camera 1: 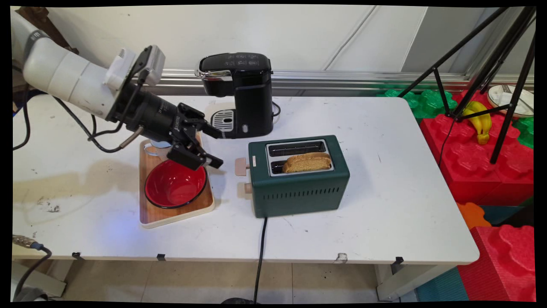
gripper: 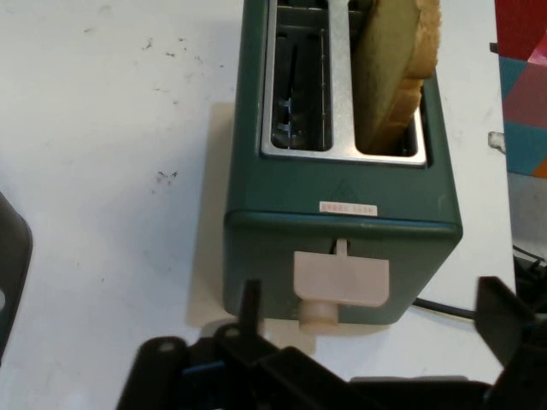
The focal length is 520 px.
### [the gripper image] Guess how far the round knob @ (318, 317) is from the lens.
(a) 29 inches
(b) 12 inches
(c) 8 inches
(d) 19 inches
b

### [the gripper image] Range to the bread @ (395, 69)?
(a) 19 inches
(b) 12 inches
b

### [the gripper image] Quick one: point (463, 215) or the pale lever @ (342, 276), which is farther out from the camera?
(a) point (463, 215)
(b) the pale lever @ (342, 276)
a

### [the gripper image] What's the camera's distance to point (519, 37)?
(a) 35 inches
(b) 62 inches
a

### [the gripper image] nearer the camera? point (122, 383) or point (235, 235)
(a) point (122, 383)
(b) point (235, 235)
b

